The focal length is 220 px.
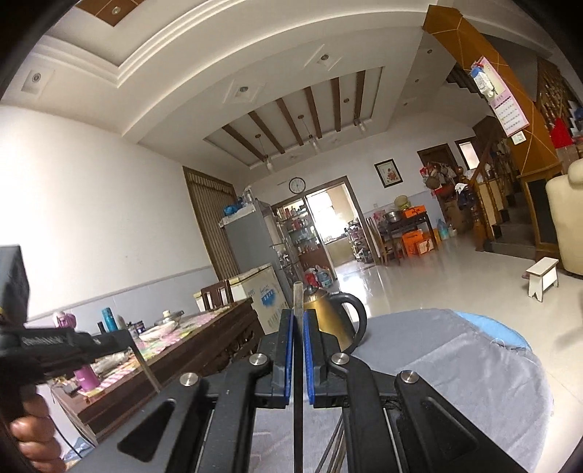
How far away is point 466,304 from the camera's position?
4.841 feet

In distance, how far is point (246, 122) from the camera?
2665mm

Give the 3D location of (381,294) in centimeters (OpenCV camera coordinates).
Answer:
(112.5, 48.9, 274.9)

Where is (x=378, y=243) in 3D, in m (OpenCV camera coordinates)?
(1.756, -0.271, 4.539)

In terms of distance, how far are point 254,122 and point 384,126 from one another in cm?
295.6

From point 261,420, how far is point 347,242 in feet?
16.02

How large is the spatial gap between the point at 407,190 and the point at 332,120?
7.501ft

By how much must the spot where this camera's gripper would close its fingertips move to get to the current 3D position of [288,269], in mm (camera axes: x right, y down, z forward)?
(-115, 161, 3345)

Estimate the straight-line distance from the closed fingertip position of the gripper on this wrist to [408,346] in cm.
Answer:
52.8

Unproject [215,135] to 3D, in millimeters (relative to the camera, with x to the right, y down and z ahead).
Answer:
(-1106, -1684, 2653)

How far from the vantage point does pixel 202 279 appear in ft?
7.89

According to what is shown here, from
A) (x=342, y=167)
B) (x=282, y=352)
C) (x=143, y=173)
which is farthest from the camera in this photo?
(x=342, y=167)

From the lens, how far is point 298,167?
477.6 cm

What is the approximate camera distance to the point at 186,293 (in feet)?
6.80

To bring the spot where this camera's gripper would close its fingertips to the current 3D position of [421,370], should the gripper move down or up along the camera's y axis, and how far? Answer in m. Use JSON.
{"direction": "down", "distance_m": 0.216}

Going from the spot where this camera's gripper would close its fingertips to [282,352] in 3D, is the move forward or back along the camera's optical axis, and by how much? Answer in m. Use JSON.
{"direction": "back", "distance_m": 0.040}

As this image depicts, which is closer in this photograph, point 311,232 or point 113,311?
point 113,311

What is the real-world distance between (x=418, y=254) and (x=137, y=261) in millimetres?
4344

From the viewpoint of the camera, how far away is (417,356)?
450mm

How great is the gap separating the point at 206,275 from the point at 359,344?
2260 mm

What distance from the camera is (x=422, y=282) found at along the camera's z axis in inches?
97.56

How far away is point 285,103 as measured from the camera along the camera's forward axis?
99.71 inches

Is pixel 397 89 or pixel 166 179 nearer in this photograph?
pixel 166 179

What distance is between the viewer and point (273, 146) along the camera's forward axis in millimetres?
3718

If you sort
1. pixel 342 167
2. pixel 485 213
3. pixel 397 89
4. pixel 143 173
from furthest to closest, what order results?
pixel 342 167 → pixel 397 89 → pixel 485 213 → pixel 143 173

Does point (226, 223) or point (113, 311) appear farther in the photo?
point (226, 223)

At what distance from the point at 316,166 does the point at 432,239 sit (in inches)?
114.52
